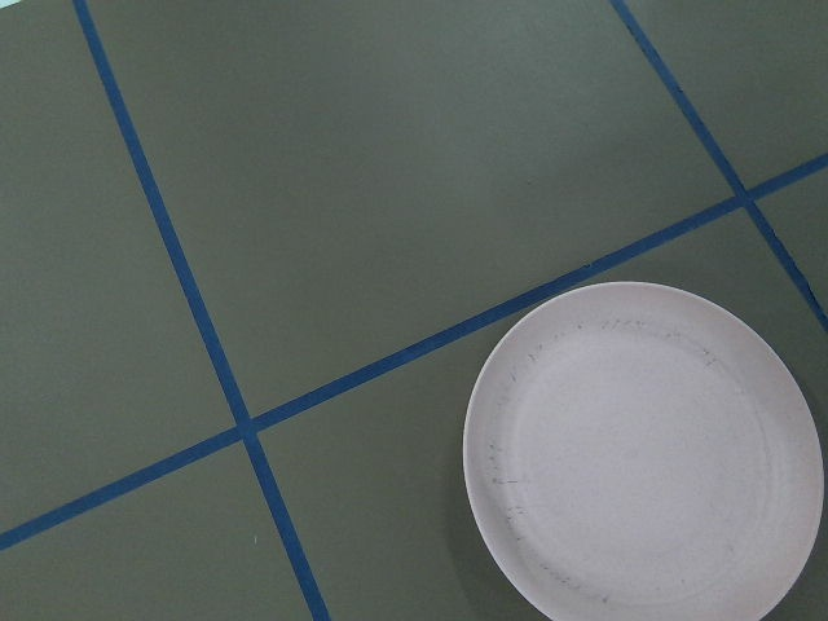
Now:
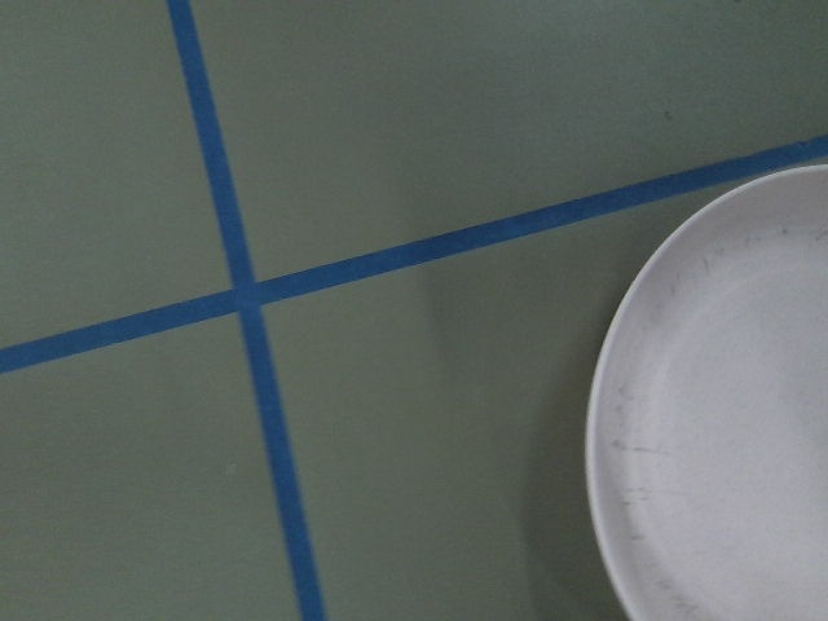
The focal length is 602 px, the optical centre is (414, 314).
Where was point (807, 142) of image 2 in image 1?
[588, 264]
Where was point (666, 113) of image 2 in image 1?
[494, 263]
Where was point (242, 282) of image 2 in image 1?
[242, 420]
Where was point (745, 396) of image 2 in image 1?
[574, 435]
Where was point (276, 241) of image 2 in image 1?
[261, 390]
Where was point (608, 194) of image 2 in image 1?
[465, 322]
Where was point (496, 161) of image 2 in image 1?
[391, 314]
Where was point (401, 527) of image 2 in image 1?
[367, 561]
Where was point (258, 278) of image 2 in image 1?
[251, 415]
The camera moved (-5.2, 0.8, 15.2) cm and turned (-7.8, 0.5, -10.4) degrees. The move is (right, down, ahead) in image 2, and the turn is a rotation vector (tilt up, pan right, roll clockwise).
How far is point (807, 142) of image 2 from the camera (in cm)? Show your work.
Match in image 1: (588, 264)
Lens distortion: small
With the camera's turn undone = (588, 264) rotated by (7.8, -0.5, 10.4) degrees = (599, 213)
Shift in x = 599 - 807 = -208 px
Pixels from centre = 599 - 414 = 185 px
Depth = (focal length × move right - pixels from centre × move ahead) / shift = (602 × (-5.2) - 185 × 15.2) / (-208) = (-3130.4 - 2812) / (-208) = -5942.4 / (-208) = 28.6 cm
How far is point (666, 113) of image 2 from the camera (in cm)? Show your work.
Match in image 1: (494, 263)
Lens distortion: small
With the camera's turn undone = (494, 263) rotated by (7.8, -0.5, 10.4) degrees = (506, 195)
Shift in x = 506 - 666 = -160 px
Pixels from centre = 506 - 414 = 92 px
Depth = (focal length × move right - pixels from centre × move ahead) / shift = (602 × (-5.2) - 92 × 15.2) / (-160) = (-3130.4 - 1398.4) / (-160) = -4528.8 / (-160) = 28.3 cm
